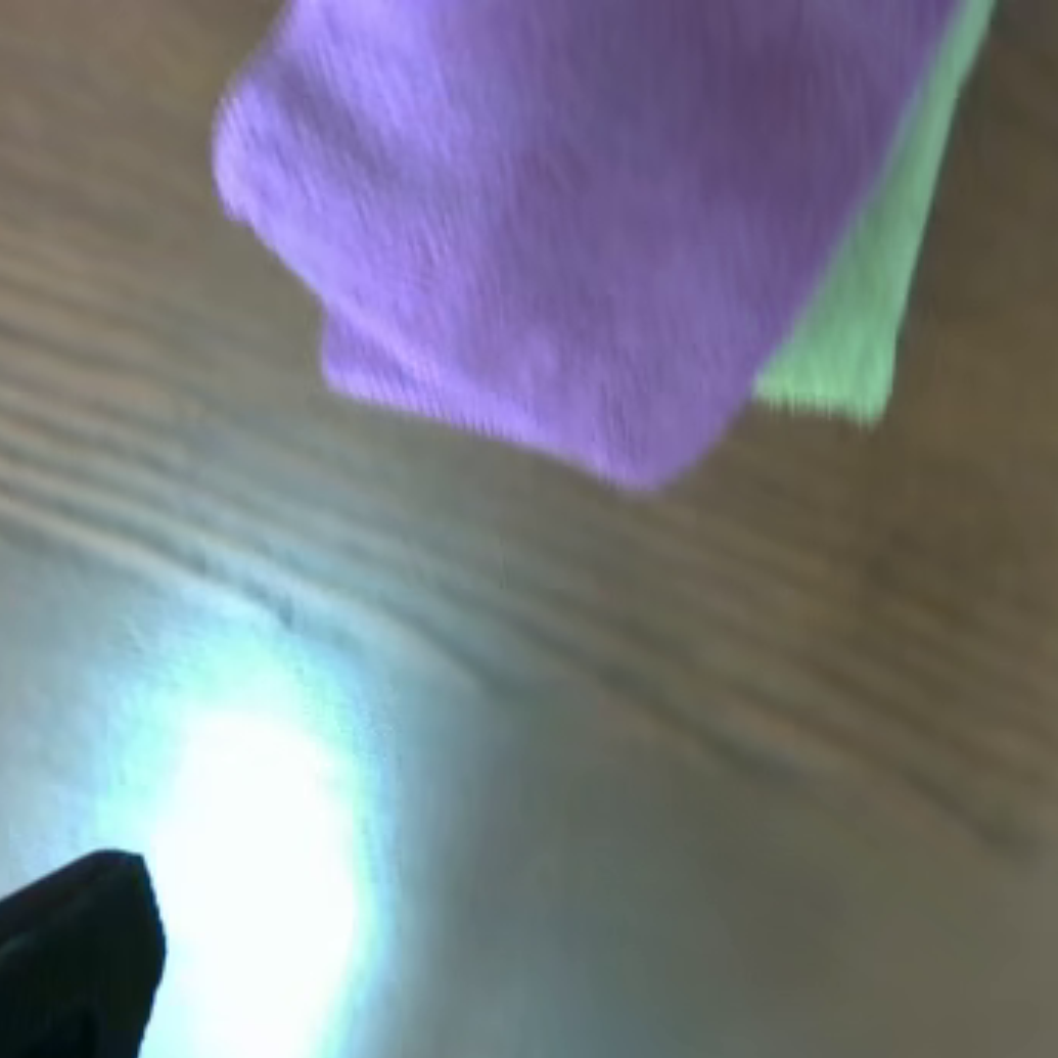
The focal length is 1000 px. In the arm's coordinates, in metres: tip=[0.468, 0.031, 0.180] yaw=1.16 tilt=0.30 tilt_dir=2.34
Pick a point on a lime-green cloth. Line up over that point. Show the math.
Lime-green cloth: at (826, 378)
Going straight down, the gripper lands at: (523, 557)
Gap right in the image ≈ 0.077 m
Gap up in the image ≈ 0.050 m
Image right, in the arm's axes = (cos(yaw), sin(yaw)) = (cos(1.16), sin(1.16)) = (0.399, 0.917)
Image up, in the arm's axes = (-sin(yaw), cos(yaw)) = (-0.917, 0.399)
Move = gap right × image right + gap up × image up = 0.077 × (0.399, 0.917) + 0.050 × (-0.917, 0.399) = (-0.015, 0.091) m
Goal = tip + move = (0.468, 0.031) + (-0.015, 0.091) = (0.453, 0.122) m
Distance to move = √((-0.015)² + 0.091²) = 0.092 m
Lined up before the move (within 0.02 m)? 0.092 ≥ 0.02, so no
